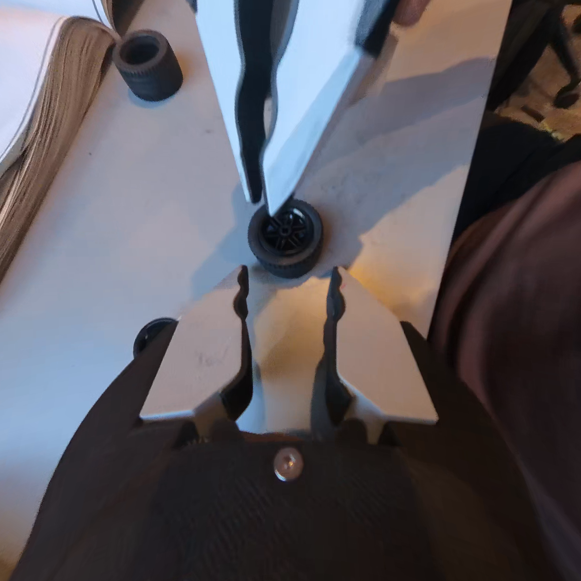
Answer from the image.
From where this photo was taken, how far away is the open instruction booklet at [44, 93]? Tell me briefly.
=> About 6.7 inches from the camera.
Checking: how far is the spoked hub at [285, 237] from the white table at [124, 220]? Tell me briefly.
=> 4.7 inches
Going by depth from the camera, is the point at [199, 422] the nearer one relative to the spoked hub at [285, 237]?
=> Yes
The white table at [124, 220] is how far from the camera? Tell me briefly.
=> Around 6.8 inches.
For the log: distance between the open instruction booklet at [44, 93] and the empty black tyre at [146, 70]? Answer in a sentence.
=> That's roughly 2.8 inches.
